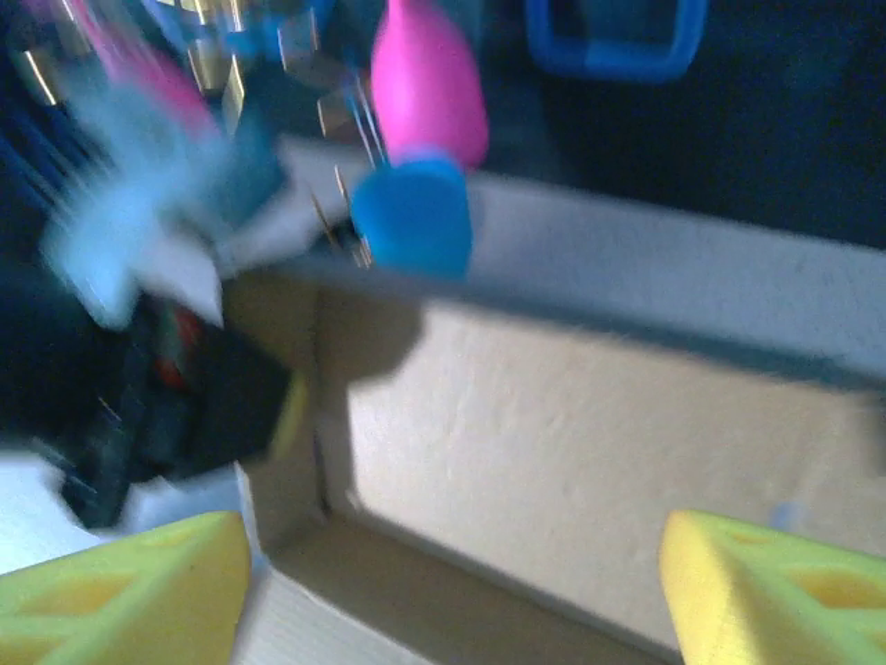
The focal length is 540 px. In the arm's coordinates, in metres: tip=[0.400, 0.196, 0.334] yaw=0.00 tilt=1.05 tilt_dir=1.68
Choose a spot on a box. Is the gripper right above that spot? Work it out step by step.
Box: pixel (472, 492)
Going straight down, the gripper lands at: (523, 629)
Gap right in the picture ≈ -0.016 m
Gap up in the picture ≈ 0.050 m
Picture right, in the arm's axes = (cos(yaw), sin(yaw)) = (cos(0.00), sin(0.00)) = (1.000, 0.000)
Picture up, in the arm's axes = (-sin(yaw), cos(yaw)) = (0.000, 1.000)
Move = gap right × picture right + gap up × picture up = -0.016 × (1.000, 0.000) + 0.050 × (0.000, 1.000) = (-0.016, 0.050) m
Goal = tip + move = (0.400, 0.196) + (-0.016, 0.050) = (0.384, 0.246) m
Distance to move = √((-0.016)² + 0.050²) = 0.052 m
Lined up (within 0.02 m)? 0.052 ≥ 0.02, so no
